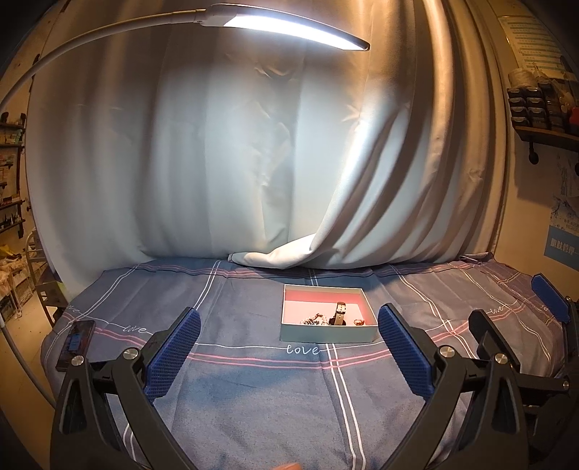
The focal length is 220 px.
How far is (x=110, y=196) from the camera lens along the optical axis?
0.474 meters

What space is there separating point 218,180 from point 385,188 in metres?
0.438

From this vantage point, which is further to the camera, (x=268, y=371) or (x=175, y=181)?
(x=175, y=181)

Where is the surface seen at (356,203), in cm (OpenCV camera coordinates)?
(16.6, -10.0, 52.9)

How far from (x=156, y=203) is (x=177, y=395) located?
50.6 centimetres

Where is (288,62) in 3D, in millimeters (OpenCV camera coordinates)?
(-3, -472, 438)

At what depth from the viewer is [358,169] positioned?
450 millimetres

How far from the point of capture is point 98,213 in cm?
46.4

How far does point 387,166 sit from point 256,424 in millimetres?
573

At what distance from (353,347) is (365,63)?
65.1cm

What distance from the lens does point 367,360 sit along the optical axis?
36.4 centimetres

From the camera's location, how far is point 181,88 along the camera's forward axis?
380 mm

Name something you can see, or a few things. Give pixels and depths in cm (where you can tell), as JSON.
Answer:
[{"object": "ring", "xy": [358, 321]}, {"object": "lit gooseneck lamp", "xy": [289, 25]}, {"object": "dark phone", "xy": [75, 343]}, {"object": "watch", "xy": [340, 312], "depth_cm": 44.2}, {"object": "white curtain", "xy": [216, 162], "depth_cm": 51.2}, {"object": "blue plaid cloth", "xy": [253, 397], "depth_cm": 27.4}]

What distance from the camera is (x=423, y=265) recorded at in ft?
2.437

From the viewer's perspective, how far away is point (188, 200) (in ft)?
1.840

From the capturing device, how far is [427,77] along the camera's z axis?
0.424 meters

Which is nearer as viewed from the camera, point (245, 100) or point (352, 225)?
point (245, 100)

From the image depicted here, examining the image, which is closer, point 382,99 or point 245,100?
point 382,99
